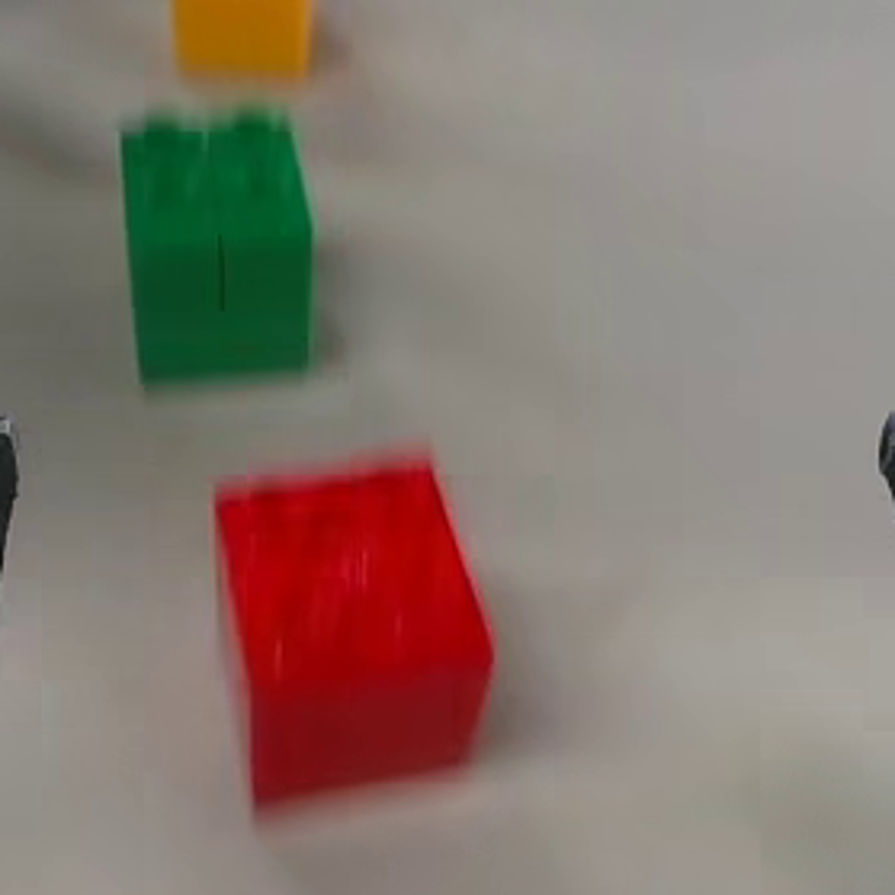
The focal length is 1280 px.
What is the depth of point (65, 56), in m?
0.288
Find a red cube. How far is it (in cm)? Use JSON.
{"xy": [360, 627], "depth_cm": 14.9}
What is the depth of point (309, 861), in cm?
16.1
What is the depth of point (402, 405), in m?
0.221
